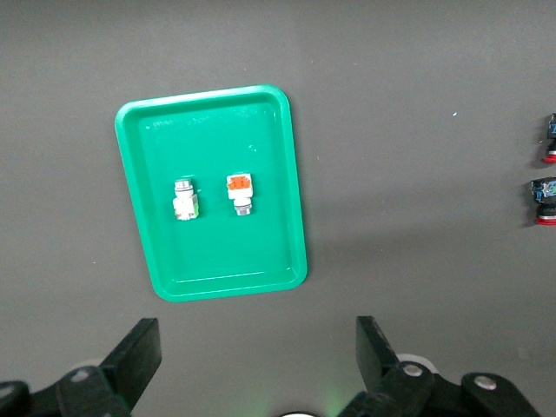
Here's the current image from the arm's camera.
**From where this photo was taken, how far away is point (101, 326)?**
Point (101, 326) appears at a camera distance of 24.4 inches.

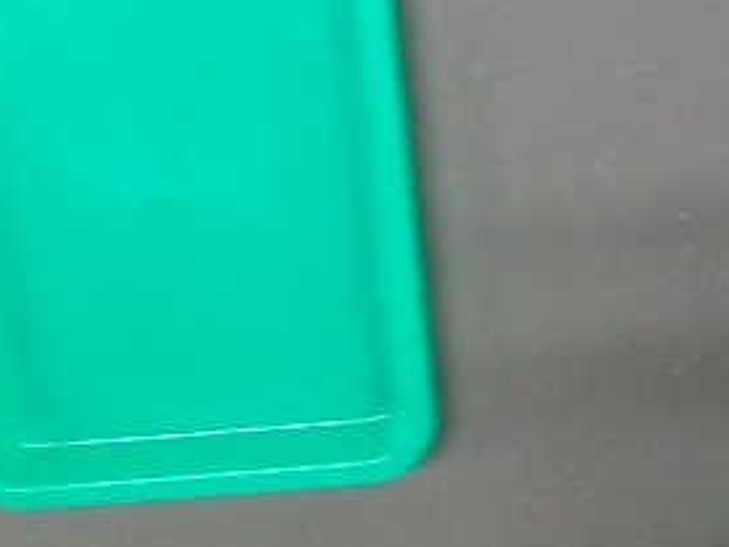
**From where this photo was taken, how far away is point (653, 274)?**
Point (653, 274) appears at a camera distance of 21.0 inches.

